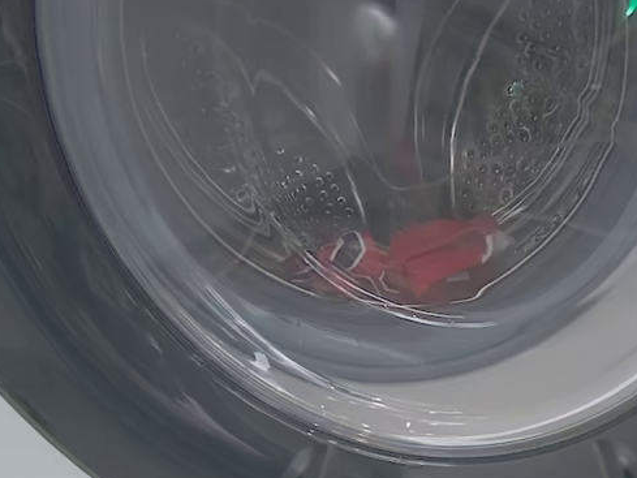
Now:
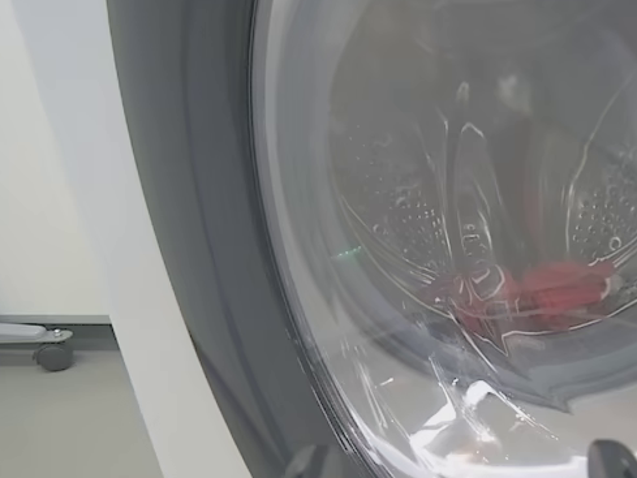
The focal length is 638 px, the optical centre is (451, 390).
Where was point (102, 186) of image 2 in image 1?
out of view
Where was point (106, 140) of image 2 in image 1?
out of view
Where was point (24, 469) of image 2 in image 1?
out of view
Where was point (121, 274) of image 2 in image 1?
out of view
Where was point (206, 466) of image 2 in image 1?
out of view
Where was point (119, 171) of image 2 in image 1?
out of view
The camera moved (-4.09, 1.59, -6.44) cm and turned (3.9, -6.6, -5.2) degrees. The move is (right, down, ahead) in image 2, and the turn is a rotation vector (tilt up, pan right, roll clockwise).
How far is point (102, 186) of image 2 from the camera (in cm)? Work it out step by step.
Same point in image 1: out of view, so can't triangulate
Depth by eye ~ 37.3 cm
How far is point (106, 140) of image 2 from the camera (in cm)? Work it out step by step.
Same point in image 1: out of view, so can't triangulate
Depth by eye ~ 35.8 cm
